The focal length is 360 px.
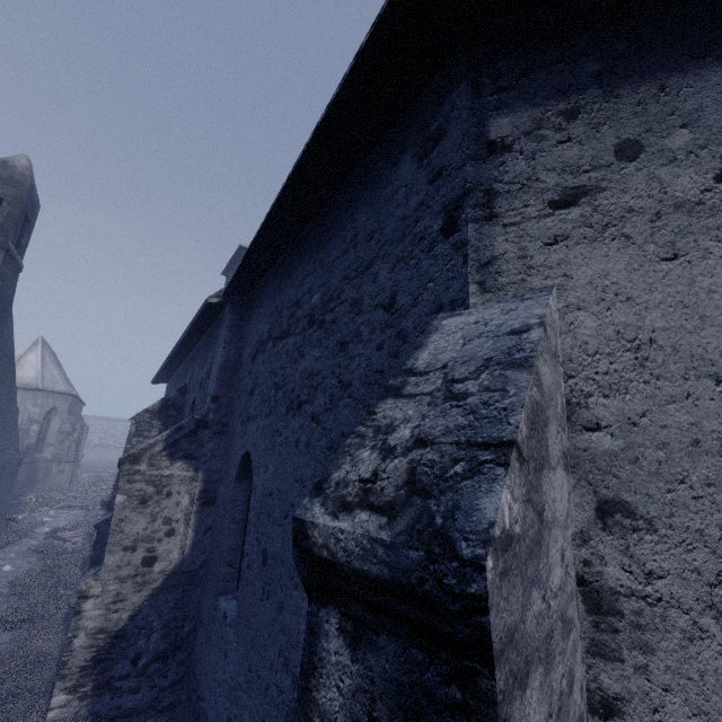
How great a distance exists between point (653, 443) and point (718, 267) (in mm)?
970

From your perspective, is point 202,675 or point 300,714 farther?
point 202,675

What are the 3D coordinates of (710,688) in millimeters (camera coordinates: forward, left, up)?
(1461, -1413, -1326)

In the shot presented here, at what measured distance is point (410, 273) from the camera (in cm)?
278

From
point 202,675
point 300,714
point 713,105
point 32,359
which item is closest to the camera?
point 300,714

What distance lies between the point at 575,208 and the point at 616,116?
0.66 m

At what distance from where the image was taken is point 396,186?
3205mm

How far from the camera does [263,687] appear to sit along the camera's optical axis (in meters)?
3.54

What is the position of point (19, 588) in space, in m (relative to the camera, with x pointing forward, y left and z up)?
(9.70, 9.17, -6.11)

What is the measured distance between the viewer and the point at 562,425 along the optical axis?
5.58 feet

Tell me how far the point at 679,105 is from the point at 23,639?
12.1 m

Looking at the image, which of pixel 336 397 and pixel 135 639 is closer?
pixel 336 397

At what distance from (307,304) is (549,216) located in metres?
2.97

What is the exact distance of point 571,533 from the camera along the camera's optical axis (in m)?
1.58

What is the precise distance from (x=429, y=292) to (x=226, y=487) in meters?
5.26

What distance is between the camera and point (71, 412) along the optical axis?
104 feet

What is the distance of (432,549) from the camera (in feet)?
2.92

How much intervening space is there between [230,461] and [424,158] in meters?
5.47

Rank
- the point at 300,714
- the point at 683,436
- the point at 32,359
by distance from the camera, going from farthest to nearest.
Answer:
the point at 32,359, the point at 683,436, the point at 300,714

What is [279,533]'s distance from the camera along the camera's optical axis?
3.93 meters

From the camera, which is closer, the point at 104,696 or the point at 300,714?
the point at 300,714

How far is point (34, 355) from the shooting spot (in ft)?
95.2

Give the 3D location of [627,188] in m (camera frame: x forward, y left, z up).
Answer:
(2.08, -1.54, 0.99)
